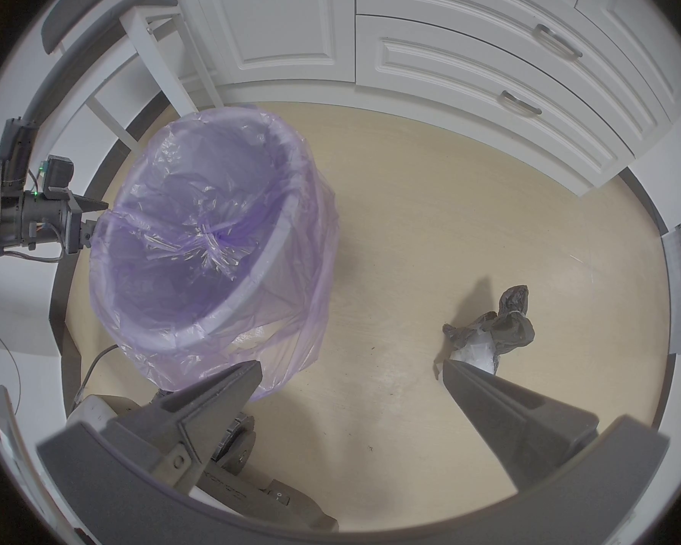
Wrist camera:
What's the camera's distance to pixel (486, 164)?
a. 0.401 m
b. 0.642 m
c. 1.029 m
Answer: a
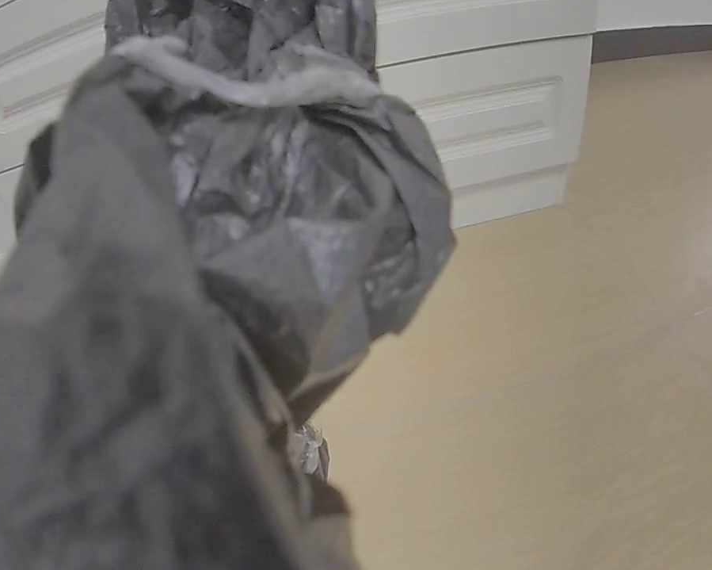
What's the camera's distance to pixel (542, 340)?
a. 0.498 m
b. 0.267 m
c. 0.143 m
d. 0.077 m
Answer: a
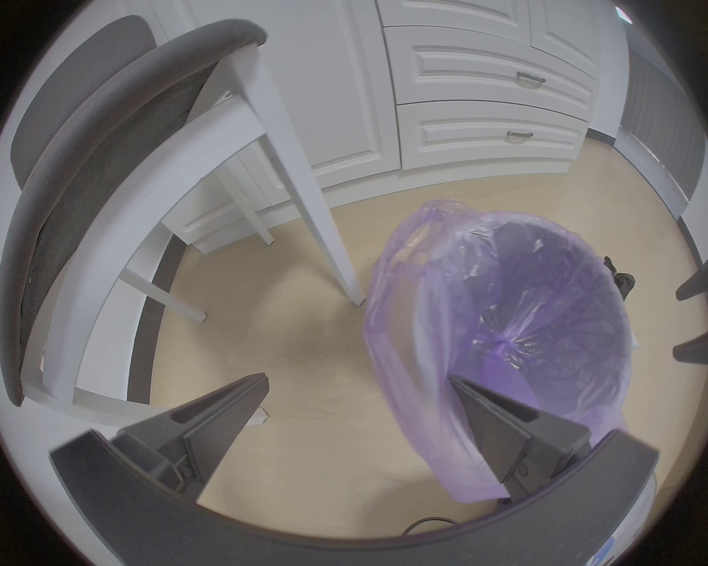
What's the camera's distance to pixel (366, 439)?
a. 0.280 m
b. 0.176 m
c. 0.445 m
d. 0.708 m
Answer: a
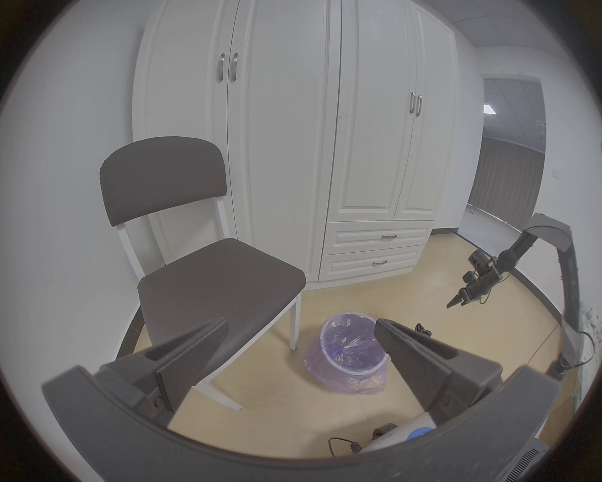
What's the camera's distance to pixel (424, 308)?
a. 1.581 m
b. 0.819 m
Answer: b
